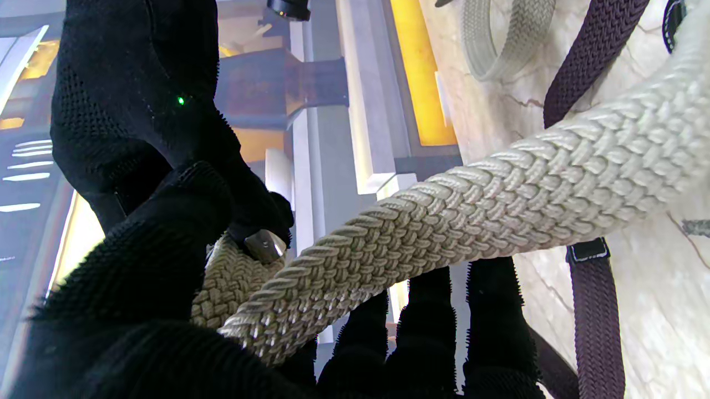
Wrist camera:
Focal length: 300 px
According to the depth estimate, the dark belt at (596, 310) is 8.5 in from the camera.
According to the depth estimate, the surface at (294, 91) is 22.0 in from the camera.
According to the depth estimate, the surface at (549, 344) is 12.4 in from the camera.
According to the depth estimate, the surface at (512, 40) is 9.9 in from the camera.
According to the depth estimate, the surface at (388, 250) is 3.8 in from the camera.
